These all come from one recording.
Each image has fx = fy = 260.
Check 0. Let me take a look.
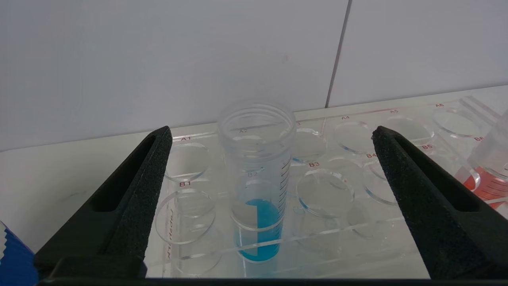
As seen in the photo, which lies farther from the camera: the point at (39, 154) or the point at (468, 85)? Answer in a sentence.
Checking the point at (39, 154) against the point at (468, 85), the farther from the camera turns out to be the point at (468, 85).
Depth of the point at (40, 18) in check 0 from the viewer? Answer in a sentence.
Relative to the camera, the point at (40, 18) in check 0 sits at a depth of 7.5 inches.
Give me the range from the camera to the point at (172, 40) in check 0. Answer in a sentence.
In camera coordinates, the point at (172, 40) in check 0 has a depth of 8.6 inches.
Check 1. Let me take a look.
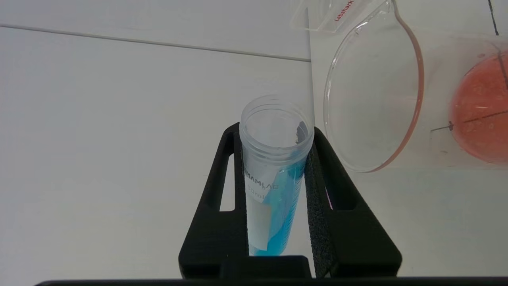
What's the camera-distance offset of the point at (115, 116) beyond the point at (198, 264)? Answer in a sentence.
Measured from the camera, the point at (115, 116) sits behind the point at (198, 264) by 11.9 inches.
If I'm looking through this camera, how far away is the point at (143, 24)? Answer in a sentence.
By my estimate, the point at (143, 24) is 15.9 inches from the camera.
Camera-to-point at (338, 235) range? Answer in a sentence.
The distance between the lens and the point at (338, 235) is 2.7 inches.
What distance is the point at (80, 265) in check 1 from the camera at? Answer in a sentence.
The camera is separated from the point at (80, 265) in check 1 by 12.6 inches.
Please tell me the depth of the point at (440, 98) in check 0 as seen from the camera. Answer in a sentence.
The point at (440, 98) in check 0 appears at a camera distance of 13.1 inches.
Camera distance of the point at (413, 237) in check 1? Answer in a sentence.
The point at (413, 237) in check 1 is at a depth of 9.5 inches.
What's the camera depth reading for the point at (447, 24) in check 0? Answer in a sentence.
The camera sees the point at (447, 24) in check 0 at a depth of 10.2 inches.
